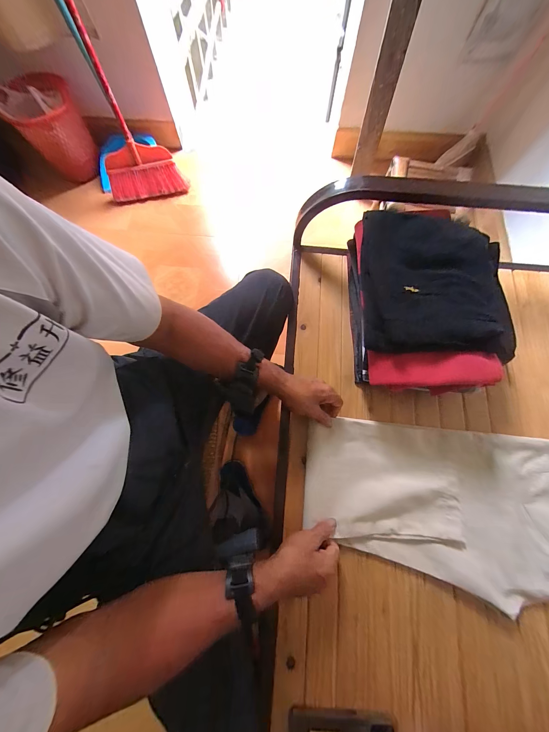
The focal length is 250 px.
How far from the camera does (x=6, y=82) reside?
87.4cm

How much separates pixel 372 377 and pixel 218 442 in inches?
15.08

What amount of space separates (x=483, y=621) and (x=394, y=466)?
271 mm

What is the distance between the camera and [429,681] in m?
0.389

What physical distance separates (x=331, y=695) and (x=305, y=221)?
2.767 ft

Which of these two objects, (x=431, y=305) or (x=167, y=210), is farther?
(x=167, y=210)

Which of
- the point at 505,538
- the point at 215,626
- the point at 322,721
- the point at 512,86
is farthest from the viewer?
the point at 512,86

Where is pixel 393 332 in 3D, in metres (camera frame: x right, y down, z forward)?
(0.196, -0.055, 0.406)

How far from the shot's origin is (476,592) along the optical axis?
0.403m

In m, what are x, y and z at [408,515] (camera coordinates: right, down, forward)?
(0.236, 0.264, 0.436)

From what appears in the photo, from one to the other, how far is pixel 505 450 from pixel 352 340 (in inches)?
13.71

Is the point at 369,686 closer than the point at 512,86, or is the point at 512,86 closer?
the point at 369,686

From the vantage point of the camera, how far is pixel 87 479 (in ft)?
0.807

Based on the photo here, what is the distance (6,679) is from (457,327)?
62.4 centimetres

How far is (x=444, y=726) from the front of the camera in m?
0.370

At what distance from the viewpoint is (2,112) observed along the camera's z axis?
0.850 m

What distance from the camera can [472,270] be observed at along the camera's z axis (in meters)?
0.436

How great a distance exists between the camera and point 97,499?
10.05 inches

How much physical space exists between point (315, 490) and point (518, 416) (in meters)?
0.426

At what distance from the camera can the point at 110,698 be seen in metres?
0.248

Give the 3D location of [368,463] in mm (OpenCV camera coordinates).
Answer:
(175, 182, 460)

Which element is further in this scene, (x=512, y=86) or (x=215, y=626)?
(x=512, y=86)

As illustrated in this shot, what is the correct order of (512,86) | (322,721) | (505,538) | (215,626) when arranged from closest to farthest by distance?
1. (215,626)
2. (322,721)
3. (505,538)
4. (512,86)
